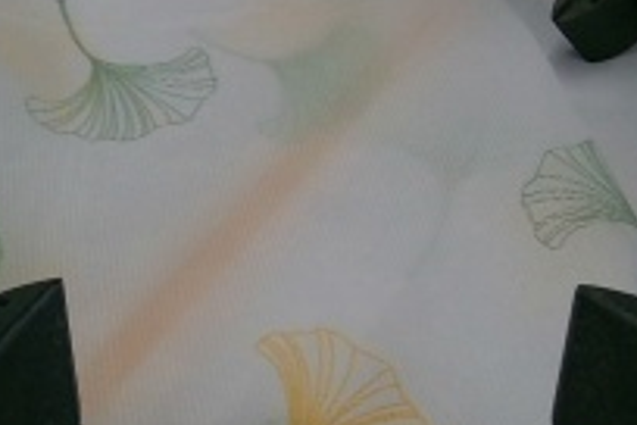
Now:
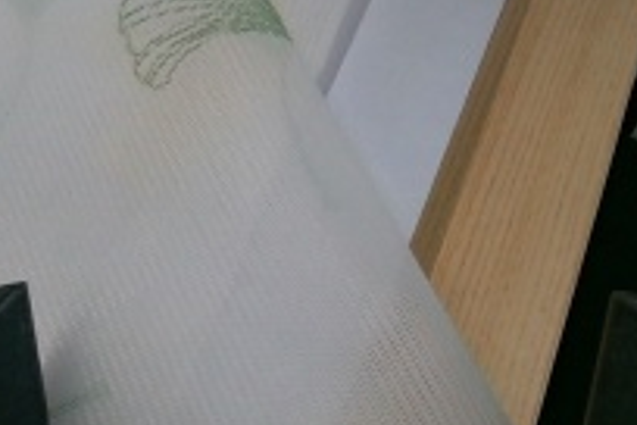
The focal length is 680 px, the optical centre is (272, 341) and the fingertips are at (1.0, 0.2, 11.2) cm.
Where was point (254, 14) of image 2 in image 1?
[622, 211]
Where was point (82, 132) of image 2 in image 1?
[496, 272]
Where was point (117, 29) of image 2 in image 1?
[520, 204]
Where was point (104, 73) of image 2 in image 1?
[510, 233]
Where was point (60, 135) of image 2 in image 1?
[480, 271]
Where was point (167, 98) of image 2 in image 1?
[558, 258]
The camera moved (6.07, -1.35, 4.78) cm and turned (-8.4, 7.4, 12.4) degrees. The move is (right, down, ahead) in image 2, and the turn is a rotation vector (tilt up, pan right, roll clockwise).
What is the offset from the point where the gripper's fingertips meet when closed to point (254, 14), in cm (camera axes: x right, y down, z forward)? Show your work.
Same point in image 1: (622, 211)
Lens distortion: small
With the camera's turn undone = (622, 211) rotated by (8.4, -7.4, -12.4) degrees = (485, 51)
Shift in x = 485 - 254 = 231 px
Pixels from centre = 485 - 272 = 213 px
Depth = (focal length * move right - pixels from centre * move ahead) / shift = (680 * 6.07 - 213 * 4.78) / 231 = (4127.6 - 1018.14) / 231 = 3109.46 / 231 = 13.5 cm
Right of the camera = (x - centre x) * depth / focal length = (254 - 272) * 13.5 / 680 = -0.4 cm
Down from the camera = (y - centre y) * depth / focal length = (14 - 341) * 13.5 / 680 = -6.5 cm
From the fingertips = (right, down, depth) - fingertips = (-0.4, -6.5, 13.5) - (1.0, 0.2, 11.2) = (-1.4, -6.7, 2.3) cm
Between the fingers? no
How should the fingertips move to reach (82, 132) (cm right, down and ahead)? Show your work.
Same point in image 1: (496, 272)
Lens distortion: small
With the camera's turn undone = (496, 272) rotated by (8.4, -7.4, -12.4) degrees = (377, 136)
Shift in x = 377 - 82 = 295 px
Pixels from centre = 377 - 272 = 105 px
Depth = (focal length * move right - pixels from centre * move ahead) / shift = (680 * 6.07 - 105 * 4.78) / 295 = (4127.6 - 501.9) / 295 = 3625.7 / 295 = 12.3 cm
Right of the camera = (x - centre x) * depth / focal length = (82 - 272) * 12.3 / 680 = -3.4 cm
Down from the camera = (y - centre y) * depth / focal length = (132 - 341) * 12.3 / 680 = -3.8 cm
From the fingertips = (right, down, depth) - fingertips = (-3.4, -3.8, 12.3) - (1.0, 0.2, 11.2) = (-4.4, -4.0, 1.1) cm
Between the fingers? no
